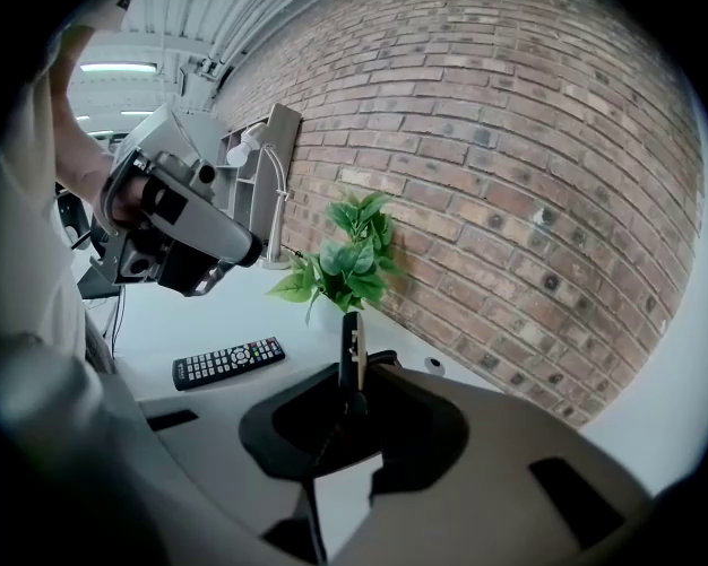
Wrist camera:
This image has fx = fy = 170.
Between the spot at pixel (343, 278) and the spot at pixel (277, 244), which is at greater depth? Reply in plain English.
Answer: Between the spot at pixel (343, 278) and the spot at pixel (277, 244), the more distant from the lens is the spot at pixel (277, 244).
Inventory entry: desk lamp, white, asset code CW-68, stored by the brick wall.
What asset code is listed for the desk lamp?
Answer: The asset code listed for the desk lamp is CW-68.
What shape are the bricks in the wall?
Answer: Rectangular
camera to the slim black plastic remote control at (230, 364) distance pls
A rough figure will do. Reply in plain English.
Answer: The slim black plastic remote control at (230, 364) sits 219 millimeters from the camera.
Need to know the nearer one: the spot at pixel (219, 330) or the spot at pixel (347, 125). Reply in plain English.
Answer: In the depth comparison of the spot at pixel (219, 330) and the spot at pixel (347, 125), the closer one is the spot at pixel (219, 330).
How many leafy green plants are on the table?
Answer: There is one leafy green plant on the table.
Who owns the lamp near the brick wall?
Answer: I can't tell from the photo who owns the lamp.
